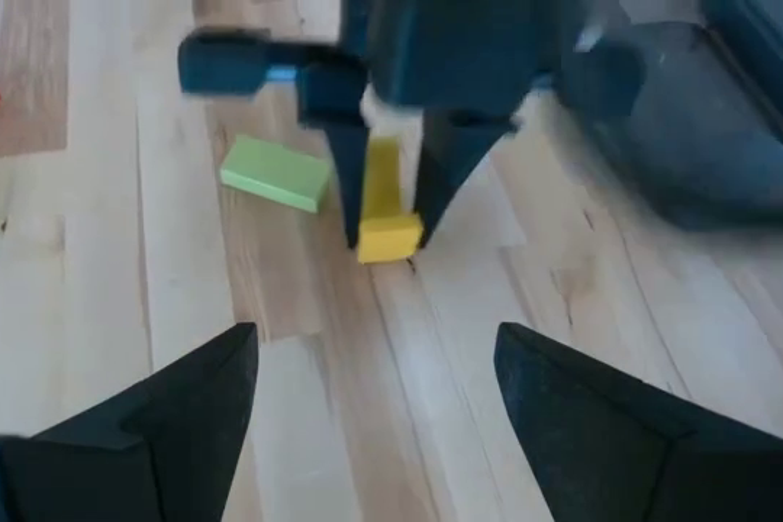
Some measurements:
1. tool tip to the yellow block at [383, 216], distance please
approximately 14.0 cm
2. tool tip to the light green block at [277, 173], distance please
approximately 18.5 cm
